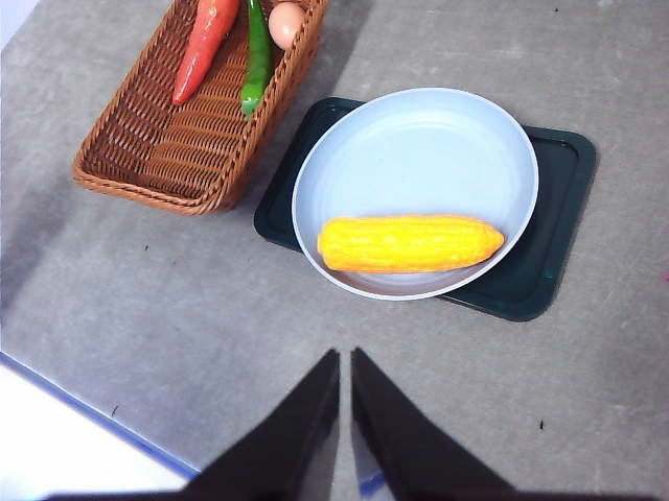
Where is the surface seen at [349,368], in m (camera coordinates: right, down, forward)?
(0.002, 0.027, 0.106)

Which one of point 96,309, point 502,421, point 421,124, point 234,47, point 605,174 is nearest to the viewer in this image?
point 502,421

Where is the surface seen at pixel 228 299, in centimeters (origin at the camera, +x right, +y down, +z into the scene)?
(-10.3, 4.5, 42.5)

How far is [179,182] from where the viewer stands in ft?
1.605

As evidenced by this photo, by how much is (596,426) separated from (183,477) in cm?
30.1

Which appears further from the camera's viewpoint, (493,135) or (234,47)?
(234,47)

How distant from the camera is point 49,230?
53.8 cm

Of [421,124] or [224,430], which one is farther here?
[421,124]

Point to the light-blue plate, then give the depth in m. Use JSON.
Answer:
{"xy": [418, 146], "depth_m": 0.421}

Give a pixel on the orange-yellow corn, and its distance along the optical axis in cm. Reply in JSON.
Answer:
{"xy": [410, 243], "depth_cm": 34.1}

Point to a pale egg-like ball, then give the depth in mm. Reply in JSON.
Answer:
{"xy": [287, 21], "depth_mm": 475}

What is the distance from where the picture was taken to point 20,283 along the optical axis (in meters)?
0.517

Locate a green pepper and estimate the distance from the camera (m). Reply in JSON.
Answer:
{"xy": [253, 63], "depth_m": 0.485}

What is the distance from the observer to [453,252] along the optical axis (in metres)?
0.334

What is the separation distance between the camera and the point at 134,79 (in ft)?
1.648

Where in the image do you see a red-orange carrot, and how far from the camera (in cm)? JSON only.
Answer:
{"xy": [204, 47], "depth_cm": 51.5}

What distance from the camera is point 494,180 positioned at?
382 mm

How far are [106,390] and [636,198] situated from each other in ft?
1.529

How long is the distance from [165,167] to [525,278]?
1.234 ft

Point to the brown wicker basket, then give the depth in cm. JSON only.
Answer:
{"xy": [158, 157], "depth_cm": 51.7}

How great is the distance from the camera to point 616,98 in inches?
15.27

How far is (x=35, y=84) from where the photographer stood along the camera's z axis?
674 mm

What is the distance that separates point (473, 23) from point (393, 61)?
0.084 metres
